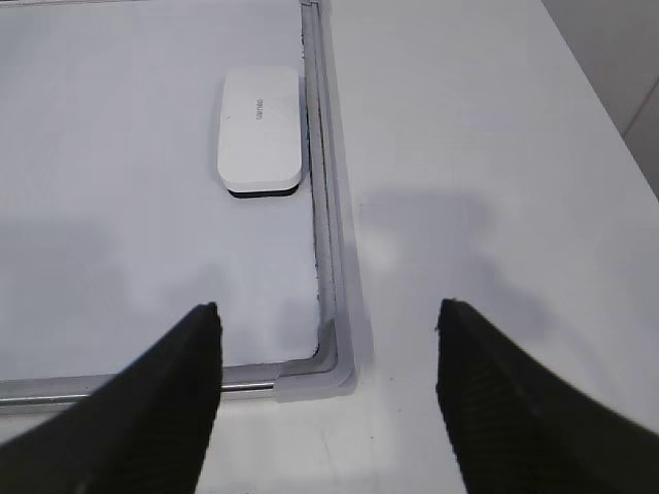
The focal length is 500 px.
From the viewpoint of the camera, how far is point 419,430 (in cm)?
28.7

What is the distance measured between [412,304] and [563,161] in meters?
0.184

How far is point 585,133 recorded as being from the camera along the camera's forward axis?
16.74 inches

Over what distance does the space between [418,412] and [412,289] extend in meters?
0.079

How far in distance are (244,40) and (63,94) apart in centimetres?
17.2

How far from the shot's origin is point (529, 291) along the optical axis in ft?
1.110

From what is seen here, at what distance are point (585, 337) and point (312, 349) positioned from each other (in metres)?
0.171

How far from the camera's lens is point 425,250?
35.6 cm

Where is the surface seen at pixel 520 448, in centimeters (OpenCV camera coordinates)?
(2.9, 3.4, 7.9)

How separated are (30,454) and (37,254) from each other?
0.329 meters

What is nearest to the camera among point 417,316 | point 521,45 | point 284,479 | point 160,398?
point 160,398

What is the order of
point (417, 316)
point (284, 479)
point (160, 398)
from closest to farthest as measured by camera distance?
point (160, 398) → point (284, 479) → point (417, 316)

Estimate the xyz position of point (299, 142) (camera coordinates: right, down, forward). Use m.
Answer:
(-0.025, -0.064, 0.377)

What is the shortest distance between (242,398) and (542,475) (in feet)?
0.801

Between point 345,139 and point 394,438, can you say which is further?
point 345,139

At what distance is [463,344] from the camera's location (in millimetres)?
103

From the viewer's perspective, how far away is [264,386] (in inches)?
11.37

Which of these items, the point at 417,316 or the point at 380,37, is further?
the point at 380,37

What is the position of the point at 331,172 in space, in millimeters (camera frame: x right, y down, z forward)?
(-1, -44, 393)

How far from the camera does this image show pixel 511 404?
3.24 inches

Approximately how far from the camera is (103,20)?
1.706ft

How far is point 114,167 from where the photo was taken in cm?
39.8

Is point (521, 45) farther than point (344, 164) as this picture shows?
Yes
